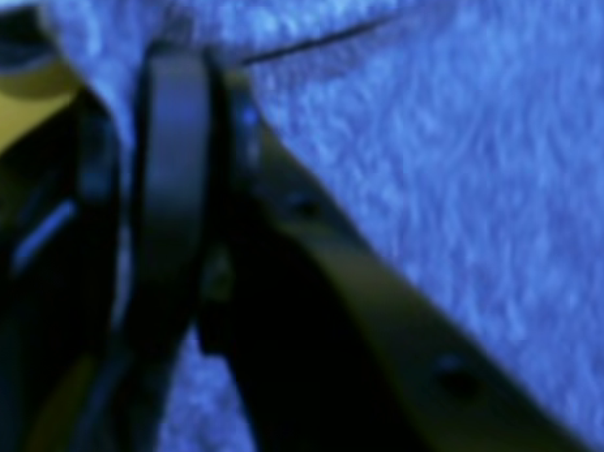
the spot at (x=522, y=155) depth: 17cm
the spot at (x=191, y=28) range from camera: 12cm
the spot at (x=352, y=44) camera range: 15cm
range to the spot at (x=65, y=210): 9cm
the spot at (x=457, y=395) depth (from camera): 7cm
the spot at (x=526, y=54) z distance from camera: 17cm
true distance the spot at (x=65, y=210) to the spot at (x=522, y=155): 11cm
